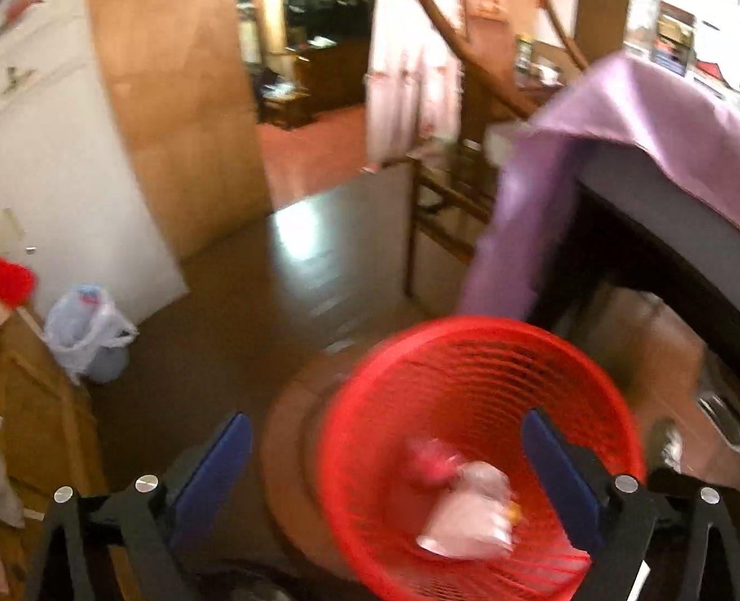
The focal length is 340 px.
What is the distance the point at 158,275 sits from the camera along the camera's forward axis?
3.188 feet

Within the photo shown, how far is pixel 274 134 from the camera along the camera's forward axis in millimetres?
2445

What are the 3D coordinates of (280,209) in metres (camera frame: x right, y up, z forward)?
(-0.400, 0.407, 1.446)

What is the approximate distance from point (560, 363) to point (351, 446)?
164 millimetres

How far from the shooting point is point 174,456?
2.301 ft

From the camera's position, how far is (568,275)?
0.30 meters

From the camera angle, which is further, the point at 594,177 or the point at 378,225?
the point at 378,225

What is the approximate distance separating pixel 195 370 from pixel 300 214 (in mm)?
796

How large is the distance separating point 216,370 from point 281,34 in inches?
128.21

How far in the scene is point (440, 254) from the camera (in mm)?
1165

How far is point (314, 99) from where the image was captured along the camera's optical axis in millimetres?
2671

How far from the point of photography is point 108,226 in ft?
2.50

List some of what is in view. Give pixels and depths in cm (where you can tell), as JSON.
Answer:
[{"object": "basket", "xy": [478, 461]}, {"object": "plastic bag", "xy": [85, 331]}, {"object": "crumpled pale wrapper", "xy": [470, 508]}, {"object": "pink scrap", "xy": [428, 461], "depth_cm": 29.1}]

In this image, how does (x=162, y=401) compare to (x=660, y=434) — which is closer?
(x=660, y=434)

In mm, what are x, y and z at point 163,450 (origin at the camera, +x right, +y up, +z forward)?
(-551, -383, 710)

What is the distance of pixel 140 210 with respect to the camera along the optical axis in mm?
815

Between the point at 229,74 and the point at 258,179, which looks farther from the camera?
the point at 258,179

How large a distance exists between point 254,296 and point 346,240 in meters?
0.40
